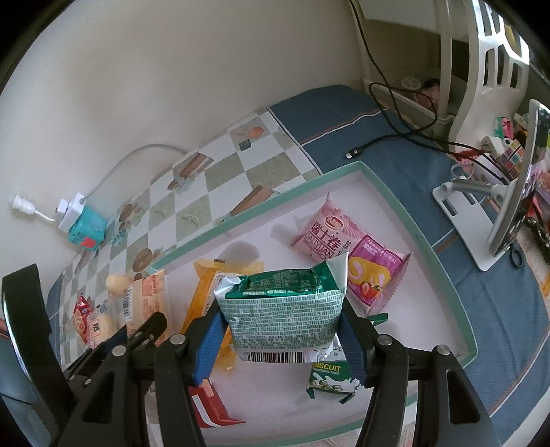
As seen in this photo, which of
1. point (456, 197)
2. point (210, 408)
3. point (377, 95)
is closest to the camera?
point (210, 408)

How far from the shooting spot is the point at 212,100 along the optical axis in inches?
12.87

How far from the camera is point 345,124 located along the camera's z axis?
28.4 cm

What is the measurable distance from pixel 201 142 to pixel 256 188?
21.7 centimetres

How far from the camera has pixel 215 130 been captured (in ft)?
1.243

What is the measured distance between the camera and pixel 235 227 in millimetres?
236

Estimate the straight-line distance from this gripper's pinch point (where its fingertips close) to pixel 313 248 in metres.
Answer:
0.069

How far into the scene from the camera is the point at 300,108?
0.339 m

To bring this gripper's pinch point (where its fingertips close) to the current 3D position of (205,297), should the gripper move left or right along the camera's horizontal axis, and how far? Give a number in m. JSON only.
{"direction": "left", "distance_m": 0.067}

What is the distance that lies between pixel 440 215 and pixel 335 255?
0.457ft

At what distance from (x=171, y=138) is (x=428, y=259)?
0.463 metres

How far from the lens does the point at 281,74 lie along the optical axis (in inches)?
12.79

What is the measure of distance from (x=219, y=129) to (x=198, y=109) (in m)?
0.064

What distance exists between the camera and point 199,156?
35.4 cm

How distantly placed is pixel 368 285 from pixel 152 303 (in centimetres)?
18.7

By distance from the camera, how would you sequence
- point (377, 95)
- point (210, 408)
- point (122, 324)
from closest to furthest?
1. point (210, 408)
2. point (122, 324)
3. point (377, 95)

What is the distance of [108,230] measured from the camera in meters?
0.386

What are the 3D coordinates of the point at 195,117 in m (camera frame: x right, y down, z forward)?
(-0.164, -0.245, 0.341)

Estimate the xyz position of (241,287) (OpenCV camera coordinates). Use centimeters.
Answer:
(-1.7, 2.1, 9.7)

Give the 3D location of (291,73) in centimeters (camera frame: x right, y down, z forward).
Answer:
(2.5, -34.3, 32.7)

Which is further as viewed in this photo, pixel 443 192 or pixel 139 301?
pixel 443 192

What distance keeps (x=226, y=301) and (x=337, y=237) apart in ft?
0.359

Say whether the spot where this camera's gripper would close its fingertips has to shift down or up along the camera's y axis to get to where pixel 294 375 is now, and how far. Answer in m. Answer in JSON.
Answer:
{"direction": "down", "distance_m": 0.084}

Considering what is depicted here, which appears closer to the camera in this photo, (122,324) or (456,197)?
(456,197)

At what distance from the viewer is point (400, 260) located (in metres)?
0.146

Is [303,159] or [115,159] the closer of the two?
[303,159]

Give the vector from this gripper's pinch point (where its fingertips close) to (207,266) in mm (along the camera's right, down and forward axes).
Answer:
(-66, -14, 57)
